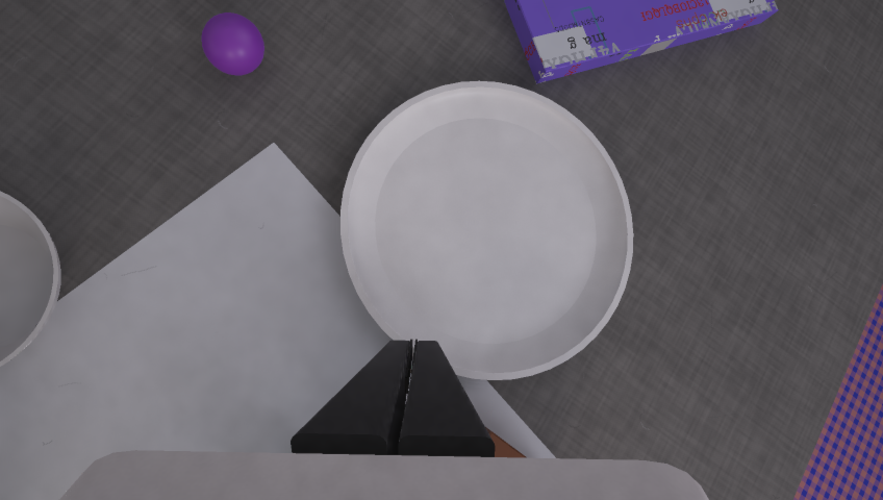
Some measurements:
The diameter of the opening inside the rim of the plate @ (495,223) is 21 centimeters.
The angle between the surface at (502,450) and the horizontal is 0 deg.
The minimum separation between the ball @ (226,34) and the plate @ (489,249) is 9 centimeters.
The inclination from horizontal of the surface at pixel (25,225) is 61 deg.
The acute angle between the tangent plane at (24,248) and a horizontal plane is 0 deg.
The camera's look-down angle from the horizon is 76 deg.
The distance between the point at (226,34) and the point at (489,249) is 23 centimeters.
